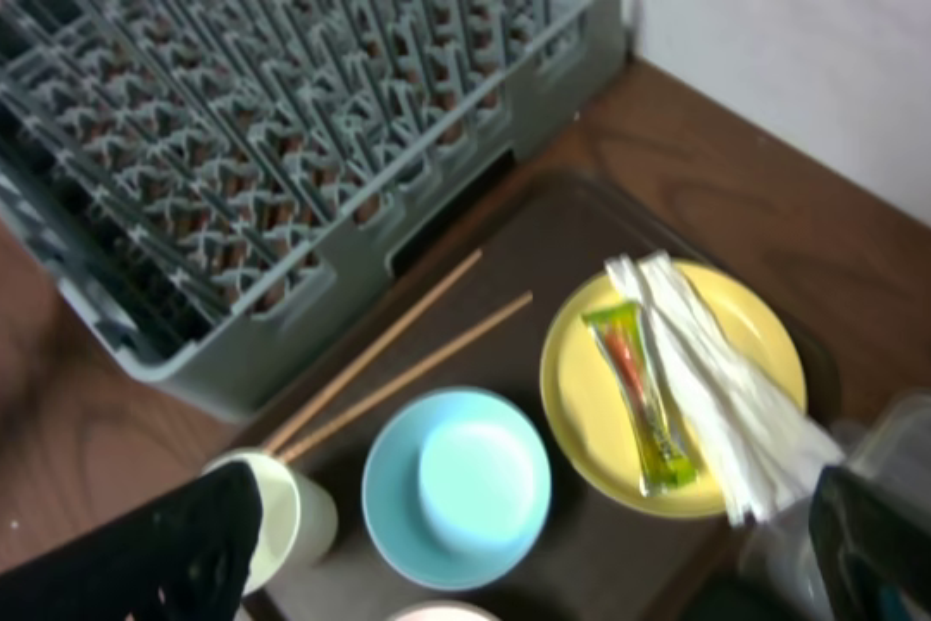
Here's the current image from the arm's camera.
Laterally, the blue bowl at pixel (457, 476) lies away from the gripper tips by 0.052 m to the left.
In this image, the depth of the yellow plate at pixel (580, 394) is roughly 0.416 m.
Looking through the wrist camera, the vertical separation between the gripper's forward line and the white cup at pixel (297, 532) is 0.180 m down.
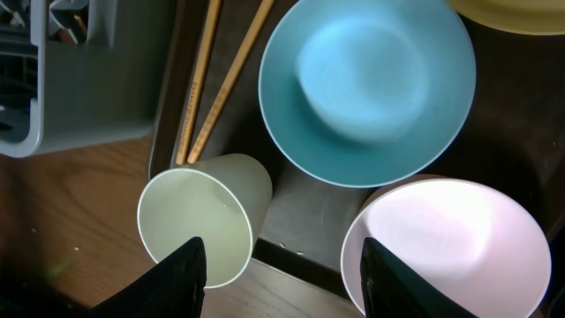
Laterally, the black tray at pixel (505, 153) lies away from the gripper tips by 0.157 m to the right.
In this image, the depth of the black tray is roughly 0.198 m.
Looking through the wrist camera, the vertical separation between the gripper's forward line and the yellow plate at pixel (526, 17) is 0.077 m up.
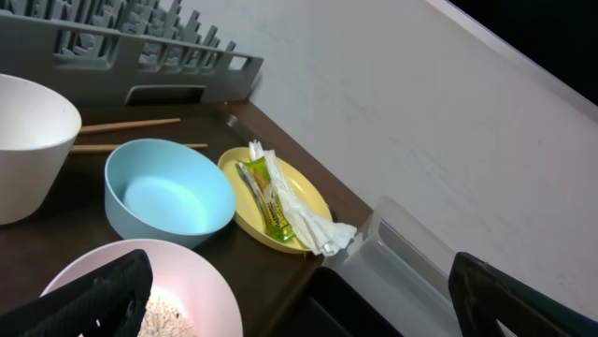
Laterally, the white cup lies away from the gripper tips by 0.189 m to the left.
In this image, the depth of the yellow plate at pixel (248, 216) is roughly 0.374 m.
